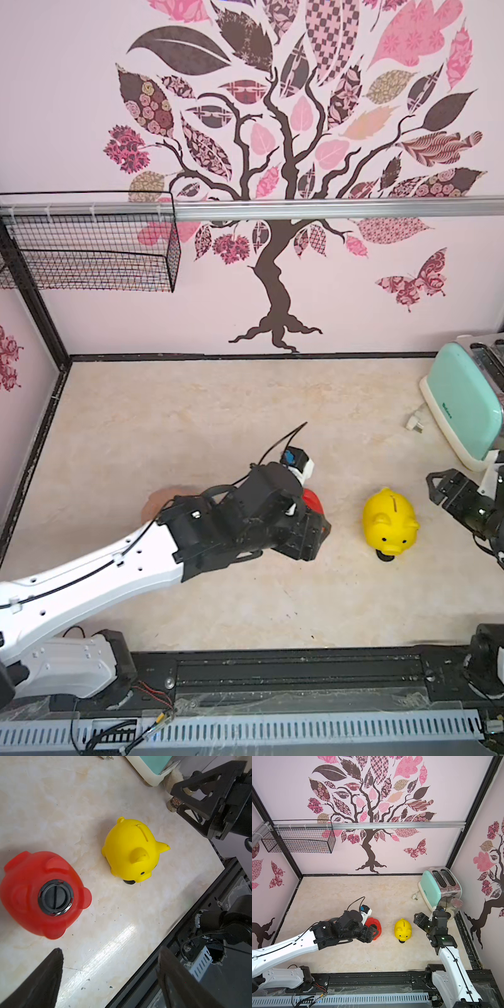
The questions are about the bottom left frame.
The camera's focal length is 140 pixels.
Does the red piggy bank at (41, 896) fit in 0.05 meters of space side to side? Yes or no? no
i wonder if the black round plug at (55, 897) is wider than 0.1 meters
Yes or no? no
